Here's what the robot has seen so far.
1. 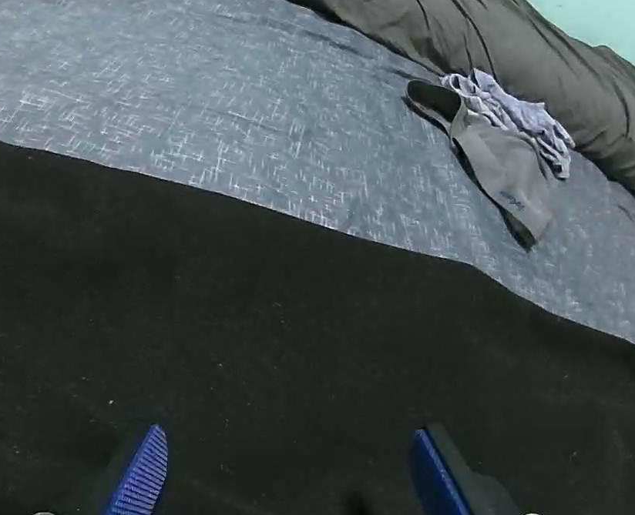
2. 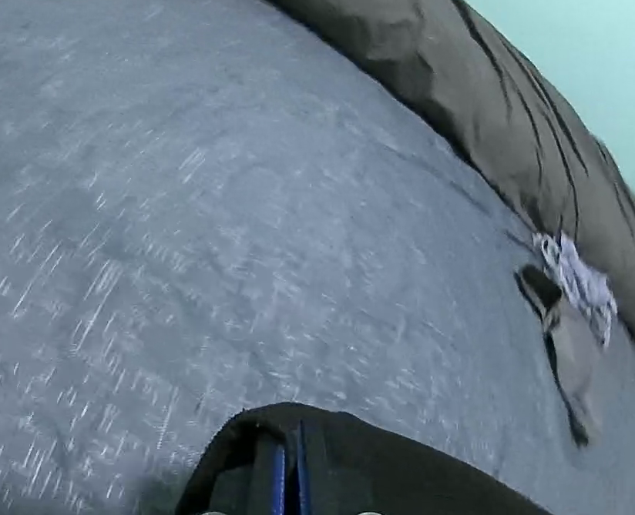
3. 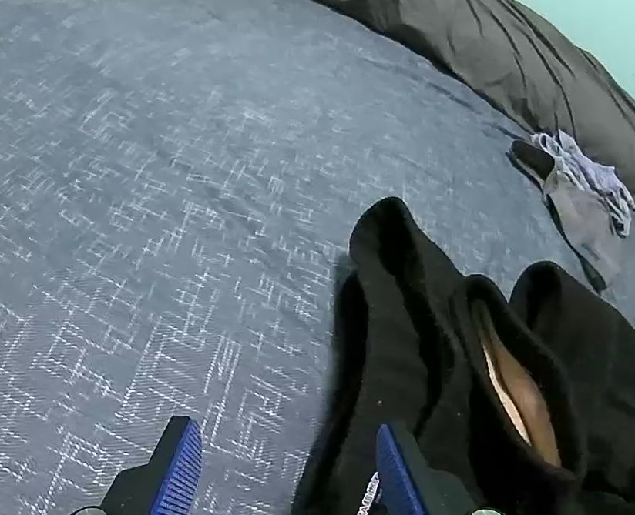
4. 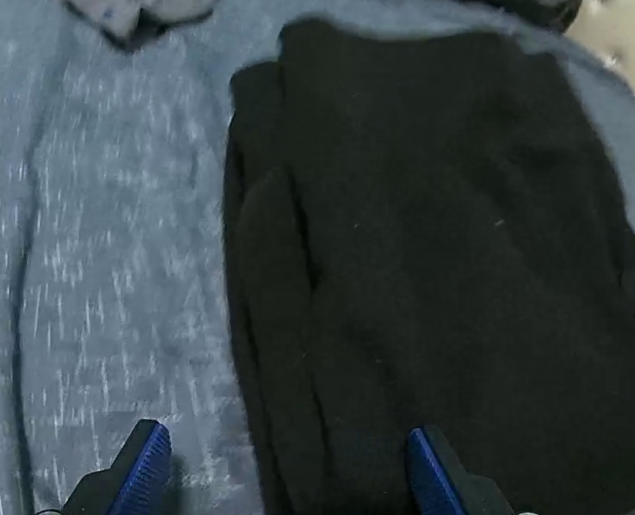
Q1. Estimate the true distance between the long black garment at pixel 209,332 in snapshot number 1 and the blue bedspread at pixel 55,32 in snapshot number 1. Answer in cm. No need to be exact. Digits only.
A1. 35

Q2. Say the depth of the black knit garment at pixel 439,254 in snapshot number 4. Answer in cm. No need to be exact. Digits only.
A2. 15

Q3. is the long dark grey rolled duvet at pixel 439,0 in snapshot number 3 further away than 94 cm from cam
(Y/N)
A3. N

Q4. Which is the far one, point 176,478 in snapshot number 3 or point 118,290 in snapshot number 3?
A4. point 118,290 in snapshot number 3

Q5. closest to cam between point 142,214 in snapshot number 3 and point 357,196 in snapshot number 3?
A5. point 142,214 in snapshot number 3

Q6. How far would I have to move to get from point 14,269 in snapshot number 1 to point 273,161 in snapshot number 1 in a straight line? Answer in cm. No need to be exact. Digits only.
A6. 20

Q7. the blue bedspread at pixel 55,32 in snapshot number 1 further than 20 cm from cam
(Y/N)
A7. Y

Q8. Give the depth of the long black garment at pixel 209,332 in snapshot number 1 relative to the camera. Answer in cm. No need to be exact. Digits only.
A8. 17

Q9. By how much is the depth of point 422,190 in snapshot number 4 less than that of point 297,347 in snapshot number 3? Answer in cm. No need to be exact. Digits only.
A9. 6

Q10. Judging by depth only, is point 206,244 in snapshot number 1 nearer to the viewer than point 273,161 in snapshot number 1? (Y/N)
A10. Y

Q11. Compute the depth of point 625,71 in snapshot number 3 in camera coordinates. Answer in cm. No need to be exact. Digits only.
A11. 95

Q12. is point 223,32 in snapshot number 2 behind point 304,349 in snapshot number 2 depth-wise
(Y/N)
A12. Y

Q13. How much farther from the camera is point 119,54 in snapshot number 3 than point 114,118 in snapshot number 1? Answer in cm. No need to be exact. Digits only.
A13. 8

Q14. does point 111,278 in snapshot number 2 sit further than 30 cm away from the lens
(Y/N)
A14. N

